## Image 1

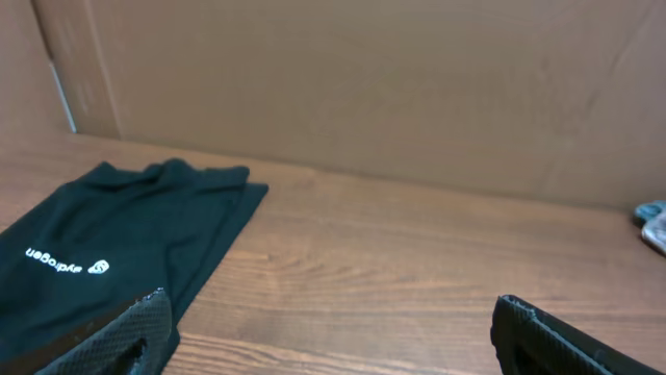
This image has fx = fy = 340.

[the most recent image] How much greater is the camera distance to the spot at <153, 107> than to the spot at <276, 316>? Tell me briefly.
Roughly 10.4 inches farther from the camera.
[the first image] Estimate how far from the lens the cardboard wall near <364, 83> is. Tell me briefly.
It's about 21.4 inches away.
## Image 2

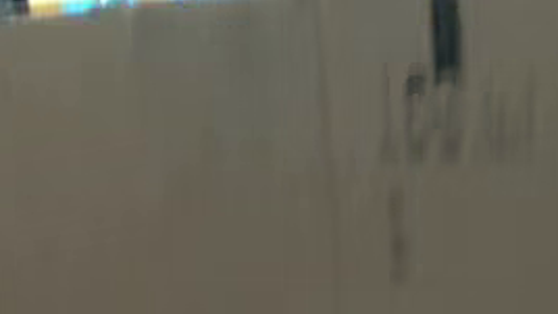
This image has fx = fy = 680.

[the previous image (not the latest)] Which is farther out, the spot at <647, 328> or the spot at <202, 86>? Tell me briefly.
That would be the spot at <202, 86>.
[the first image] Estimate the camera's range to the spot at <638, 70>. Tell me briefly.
19.6 inches or so.
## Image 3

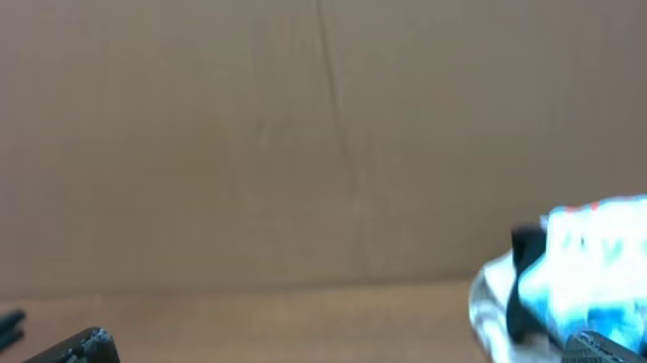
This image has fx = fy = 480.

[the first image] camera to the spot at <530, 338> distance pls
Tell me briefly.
Roughly 3.1 inches from the viewpoint.
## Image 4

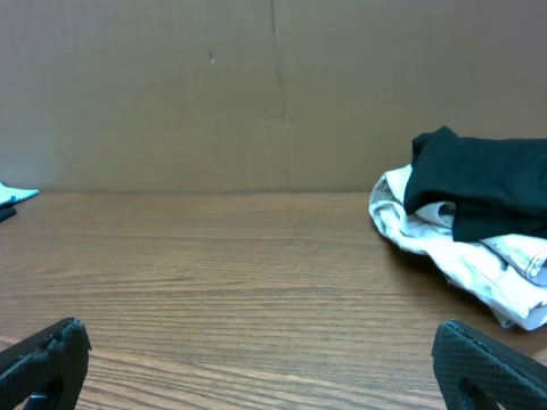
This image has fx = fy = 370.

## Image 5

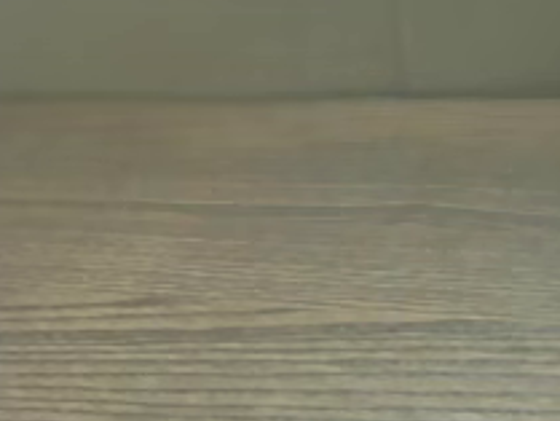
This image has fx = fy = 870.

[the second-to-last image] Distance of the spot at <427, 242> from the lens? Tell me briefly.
14.1 inches.
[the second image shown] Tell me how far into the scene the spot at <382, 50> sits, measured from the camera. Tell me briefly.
The camera is 19.5 inches from the spot at <382, 50>.
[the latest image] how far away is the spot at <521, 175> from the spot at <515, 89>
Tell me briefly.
I get 4.6 inches.
